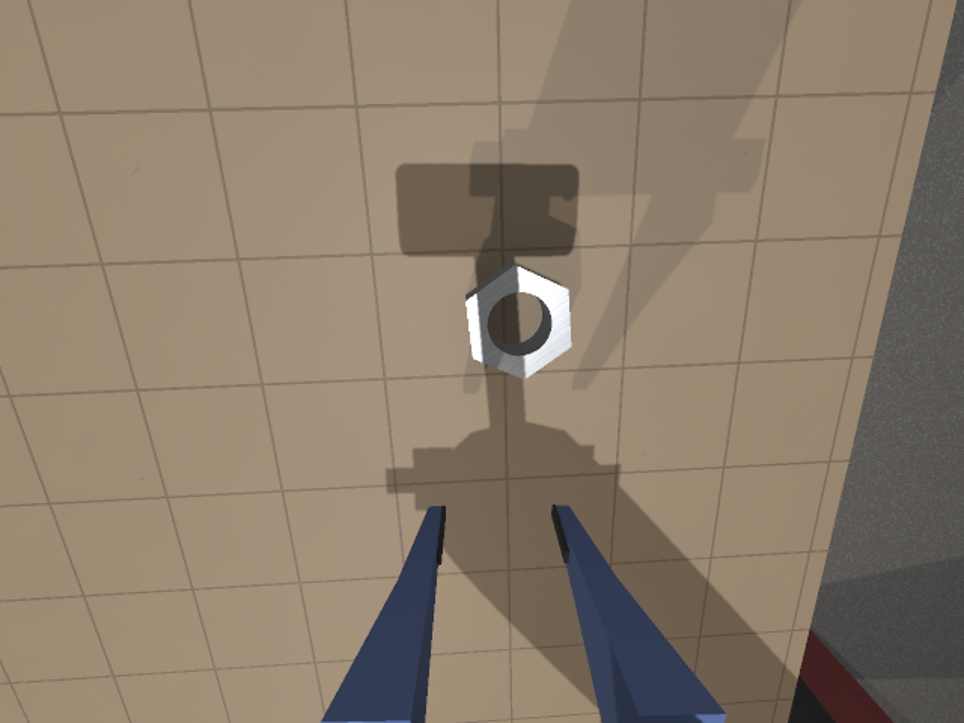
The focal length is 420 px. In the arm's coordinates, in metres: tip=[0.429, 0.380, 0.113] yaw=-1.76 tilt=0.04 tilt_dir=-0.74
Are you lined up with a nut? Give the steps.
Nut: pixel (530, 348)
Going straight down, the gripper lands at: (492, 462)
Offset right in the image ≈ 0.014 m
Offset up in the image ≈ 0.059 m
Image right, in the arm's axes = (cos(yaw), sin(yaw)) = (cos(-1.76), sin(-1.76)) = (-0.188, -0.982)
Image up, in the arm's axes = (-sin(yaw), cos(yaw)) = (0.982, -0.188)
Move = offset right × image right + offset up × image up = 0.014 × (-0.188, -0.982) + 0.059 × (0.982, -0.188) = (0.055, -0.025) m
Target = tip + move = (0.429, 0.380) + (0.055, -0.025) = (0.484, 0.355) m
Distance to move = √(0.055² + (-0.025)²) = 0.060 m
Lined up (within 0.02 m)? 0.060 ≥ 0.02, so no
